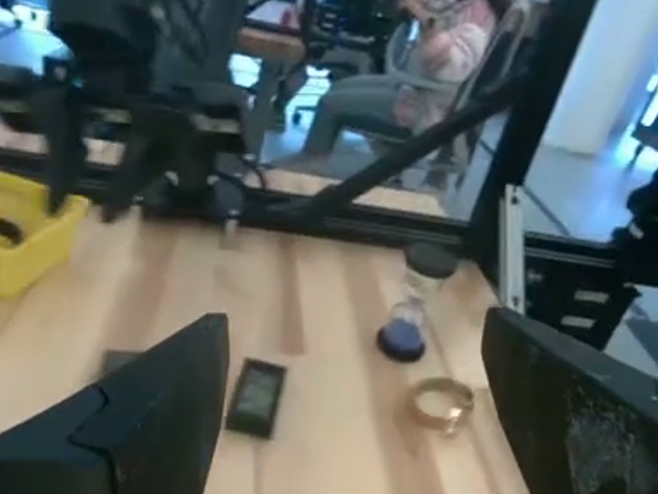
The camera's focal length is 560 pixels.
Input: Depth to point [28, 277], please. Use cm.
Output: 47.4 cm.
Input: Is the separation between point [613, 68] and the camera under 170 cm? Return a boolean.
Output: False
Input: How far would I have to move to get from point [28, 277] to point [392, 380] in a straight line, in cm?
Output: 32.7 cm.
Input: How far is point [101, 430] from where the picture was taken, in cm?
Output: 6.1 cm.
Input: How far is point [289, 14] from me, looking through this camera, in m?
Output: 2.003 m.
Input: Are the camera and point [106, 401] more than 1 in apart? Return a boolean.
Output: True
